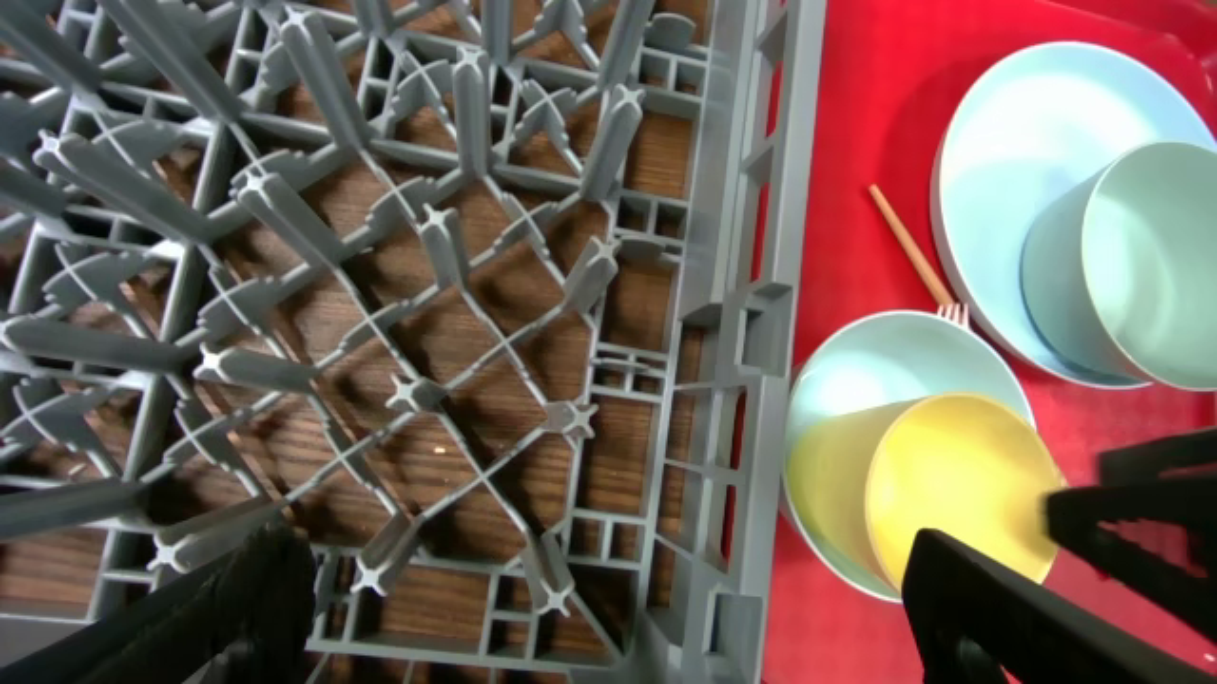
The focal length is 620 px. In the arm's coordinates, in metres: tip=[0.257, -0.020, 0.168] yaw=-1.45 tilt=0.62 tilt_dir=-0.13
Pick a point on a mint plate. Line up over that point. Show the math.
Mint plate: pixel (1029, 154)
Where the gripper would land: (538, 476)
Gap right in the image ≈ 0.263 m
Gap up in the image ≈ 0.170 m
Image right, in the arm's axes = (cos(yaw), sin(yaw)) = (cos(-1.45), sin(-1.45)) = (0.121, -0.993)
Image up, in the arm's axes = (-sin(yaw), cos(yaw)) = (0.993, 0.121)
Move = gap right * image right + gap up * image up = 0.263 * (0.121, -0.993) + 0.170 * (0.993, 0.121) = (0.201, -0.241) m
New position = tip + move = (0.257, -0.020) + (0.201, -0.241) = (0.458, -0.261) m
Length of the move = sqrt(0.201^2 + (-0.241)^2) = 0.314 m
Lined up before the move (within 0.02 m)? 0.314 >= 0.02, so no
